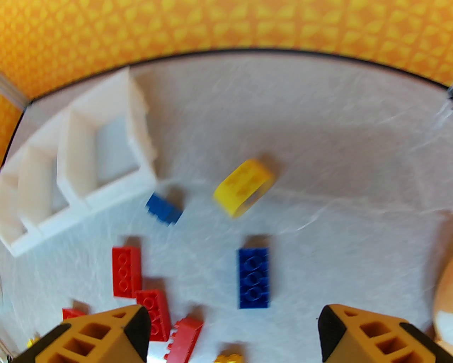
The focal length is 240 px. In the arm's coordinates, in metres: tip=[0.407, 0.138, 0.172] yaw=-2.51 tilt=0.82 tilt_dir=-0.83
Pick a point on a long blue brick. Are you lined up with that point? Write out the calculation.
Long blue brick: at (252, 279)
Going straight down, the gripper lands at: (249, 290)
Offset right in the image ≈ 0.003 m
Offset up in the image ≈ 0.011 m
Image right, in the arm's axes = (cos(yaw), sin(yaw)) = (cos(-2.51), sin(-2.51)) = (-0.807, -0.590)
Image up, in the arm's axes = (-sin(yaw), cos(yaw)) = (0.590, -0.807)
Move = offset right * image right + offset up * image up = 0.003 * (-0.807, -0.590) + 0.011 * (0.590, -0.807) = (0.004, -0.011) m
New position = tip + move = (0.407, 0.138) + (0.004, -0.011) = (0.411, 0.127) m
Length of the move = sqrt(0.004^2 + (-0.011)^2) = 0.012 m
Lined up (within 0.02 m)? 0.012 < 0.02, so yes
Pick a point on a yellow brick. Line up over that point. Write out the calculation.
Yellow brick: at (244, 191)
Going straight down, the gripper lands at: (249, 290)
Offset right in the image ≈ -0.003 m
Offset up in the image ≈ 0.100 m
Image right, in the arm's axes = (cos(yaw), sin(yaw)) = (cos(-2.51), sin(-2.51)) = (-0.807, -0.590)
Image up, in the arm's axes = (-sin(yaw), cos(yaw)) = (0.590, -0.807)
Move = offset right * image right + offset up * image up = -0.003 * (-0.807, -0.590) + 0.100 * (0.590, -0.807) = (0.061, -0.079) m
New position = tip + move = (0.407, 0.138) + (0.061, -0.079) = (0.468, 0.059) m
Length of the move = sqrt(0.061^2 + (-0.079)^2) = 0.100 m
Already lined up (within 0.02 m)? 0.100 >= 0.02, so no
